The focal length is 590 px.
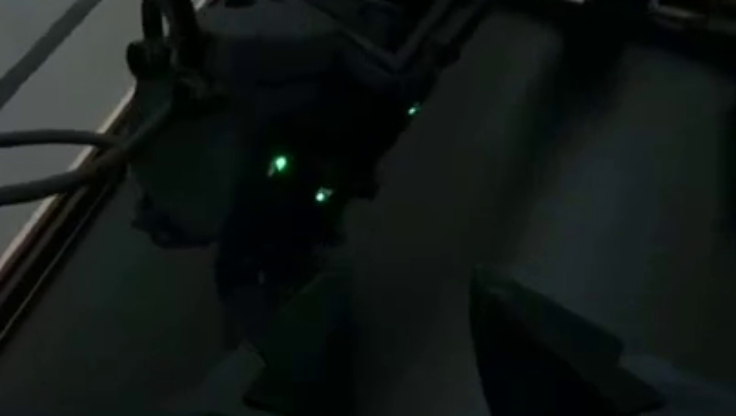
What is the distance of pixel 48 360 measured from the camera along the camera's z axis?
41.9 cm

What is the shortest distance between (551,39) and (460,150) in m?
0.166

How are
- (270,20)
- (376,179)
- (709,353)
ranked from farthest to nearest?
(709,353) → (376,179) → (270,20)

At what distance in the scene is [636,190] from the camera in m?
0.487

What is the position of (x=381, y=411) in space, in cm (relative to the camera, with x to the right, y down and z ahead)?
(0.9, 13.6, 40.2)

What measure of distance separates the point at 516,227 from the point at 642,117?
0.167 m

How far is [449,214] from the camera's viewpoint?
0.477 metres

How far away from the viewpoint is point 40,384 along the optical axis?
16.16 inches

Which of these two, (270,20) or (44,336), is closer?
(270,20)

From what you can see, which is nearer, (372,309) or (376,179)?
(376,179)

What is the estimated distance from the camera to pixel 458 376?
412 mm

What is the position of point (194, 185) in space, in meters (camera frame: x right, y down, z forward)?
(-0.066, -0.009, 0.222)

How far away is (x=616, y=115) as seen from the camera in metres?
0.525

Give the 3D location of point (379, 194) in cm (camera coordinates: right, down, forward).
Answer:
(0.9, -1.2, 48.6)

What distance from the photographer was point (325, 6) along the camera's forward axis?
0.225 metres

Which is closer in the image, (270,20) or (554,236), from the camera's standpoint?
(270,20)

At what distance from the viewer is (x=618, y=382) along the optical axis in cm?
6.5

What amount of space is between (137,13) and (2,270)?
1.575 meters

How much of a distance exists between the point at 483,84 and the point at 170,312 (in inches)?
13.20

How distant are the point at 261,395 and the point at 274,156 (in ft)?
0.568

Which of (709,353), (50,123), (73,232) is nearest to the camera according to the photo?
(709,353)

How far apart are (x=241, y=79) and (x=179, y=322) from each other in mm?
285

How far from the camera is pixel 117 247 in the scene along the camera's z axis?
464 mm
